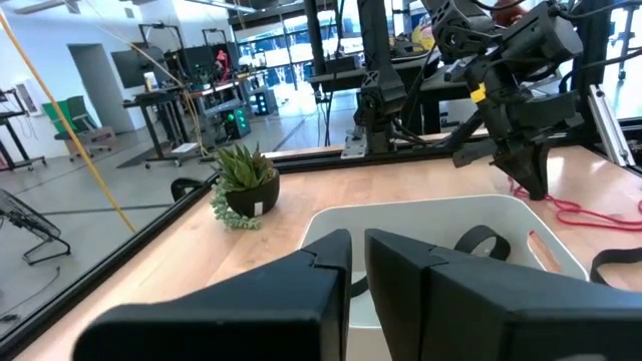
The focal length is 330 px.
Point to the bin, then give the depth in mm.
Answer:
(421, 210), 324 mm

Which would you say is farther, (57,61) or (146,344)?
(57,61)

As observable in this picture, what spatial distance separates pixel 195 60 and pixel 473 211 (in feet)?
14.803

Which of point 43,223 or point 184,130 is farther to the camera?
point 184,130

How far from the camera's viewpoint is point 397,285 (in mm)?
77

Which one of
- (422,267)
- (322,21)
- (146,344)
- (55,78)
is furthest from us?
(55,78)

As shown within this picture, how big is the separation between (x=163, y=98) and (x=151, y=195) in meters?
1.265

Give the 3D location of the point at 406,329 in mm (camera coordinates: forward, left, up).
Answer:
(74, -19, -33)

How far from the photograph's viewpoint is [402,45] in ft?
4.183

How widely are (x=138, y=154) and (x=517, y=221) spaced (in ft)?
17.546

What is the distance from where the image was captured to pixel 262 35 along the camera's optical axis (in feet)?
14.313

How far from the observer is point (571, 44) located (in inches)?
14.74

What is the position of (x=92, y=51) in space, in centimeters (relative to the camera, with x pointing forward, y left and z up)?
(488.0, 350.2, 201.1)

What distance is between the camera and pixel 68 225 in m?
2.956

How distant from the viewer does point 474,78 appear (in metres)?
0.443

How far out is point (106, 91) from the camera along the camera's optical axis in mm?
5098

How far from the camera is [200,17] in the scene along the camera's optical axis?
4.620 m

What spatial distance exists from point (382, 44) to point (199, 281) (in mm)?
500
